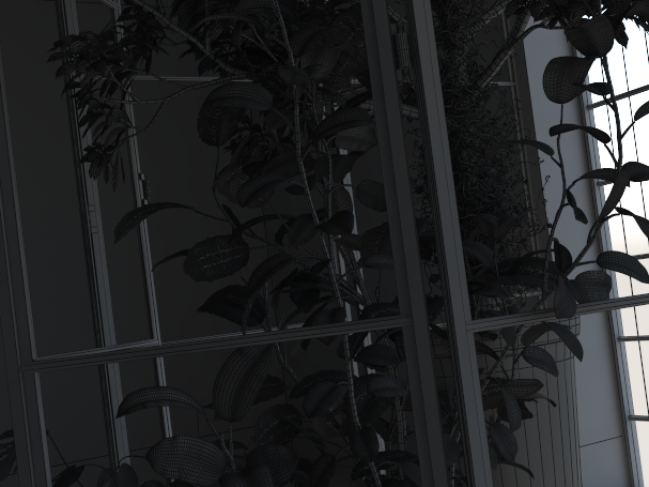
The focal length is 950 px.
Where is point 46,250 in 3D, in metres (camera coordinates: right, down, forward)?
(-2.04, 0.06, 7.20)

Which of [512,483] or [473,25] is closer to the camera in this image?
[512,483]

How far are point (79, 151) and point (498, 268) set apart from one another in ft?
6.64

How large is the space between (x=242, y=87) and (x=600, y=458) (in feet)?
12.1

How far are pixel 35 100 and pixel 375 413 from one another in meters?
5.57

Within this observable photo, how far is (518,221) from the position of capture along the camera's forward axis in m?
2.84

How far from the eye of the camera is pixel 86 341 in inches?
285

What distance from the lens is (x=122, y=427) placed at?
12.7 ft

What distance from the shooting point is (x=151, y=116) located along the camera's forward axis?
25.2 feet

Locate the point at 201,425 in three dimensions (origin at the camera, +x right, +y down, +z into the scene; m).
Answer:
(-0.96, 1.44, 7.57)

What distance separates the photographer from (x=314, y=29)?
188cm

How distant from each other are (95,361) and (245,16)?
710 mm

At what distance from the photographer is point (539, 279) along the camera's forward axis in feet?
7.79

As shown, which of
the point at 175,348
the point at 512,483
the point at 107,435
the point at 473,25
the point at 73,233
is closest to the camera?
the point at 175,348

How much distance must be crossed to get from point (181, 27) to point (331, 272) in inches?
39.2

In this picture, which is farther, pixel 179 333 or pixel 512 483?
pixel 179 333

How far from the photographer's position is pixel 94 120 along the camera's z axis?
2551 millimetres

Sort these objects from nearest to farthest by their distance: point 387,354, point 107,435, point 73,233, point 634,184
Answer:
1. point 387,354
2. point 107,435
3. point 634,184
4. point 73,233

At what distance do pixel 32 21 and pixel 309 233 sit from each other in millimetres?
5877

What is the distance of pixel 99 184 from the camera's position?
7435mm

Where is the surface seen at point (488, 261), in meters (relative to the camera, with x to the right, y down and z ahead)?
(0.43, 0.05, 2.44)

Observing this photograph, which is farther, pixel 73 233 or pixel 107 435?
pixel 73 233

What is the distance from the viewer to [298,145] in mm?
1868
